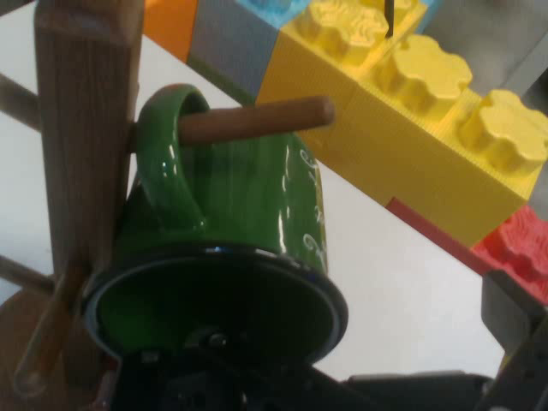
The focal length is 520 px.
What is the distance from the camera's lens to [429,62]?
795 mm

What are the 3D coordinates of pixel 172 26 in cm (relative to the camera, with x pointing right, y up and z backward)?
(-15.9, 27.9, -81.2)

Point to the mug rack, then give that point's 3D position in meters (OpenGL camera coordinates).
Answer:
(86, 145), at (-0.057, 0.018, -0.158)

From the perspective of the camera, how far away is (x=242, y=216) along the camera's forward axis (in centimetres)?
16.8

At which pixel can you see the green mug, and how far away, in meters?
(230, 214), 0.167 meters

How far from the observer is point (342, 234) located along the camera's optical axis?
0.496 metres

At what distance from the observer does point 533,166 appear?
2.529 ft

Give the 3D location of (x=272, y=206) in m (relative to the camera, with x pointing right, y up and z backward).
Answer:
(-0.001, -0.001, -0.175)

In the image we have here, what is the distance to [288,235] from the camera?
17.0 cm

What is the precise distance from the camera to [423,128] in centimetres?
78.2

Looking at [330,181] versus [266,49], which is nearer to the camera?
[330,181]

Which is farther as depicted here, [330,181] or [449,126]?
[449,126]

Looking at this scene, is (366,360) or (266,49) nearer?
(366,360)

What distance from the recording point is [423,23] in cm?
104.9

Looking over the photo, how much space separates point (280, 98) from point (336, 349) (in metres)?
0.535

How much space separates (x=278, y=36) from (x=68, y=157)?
68.0 centimetres

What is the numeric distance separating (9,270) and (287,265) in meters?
0.144

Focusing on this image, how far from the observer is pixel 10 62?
1.632 feet

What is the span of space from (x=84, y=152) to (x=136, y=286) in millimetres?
65
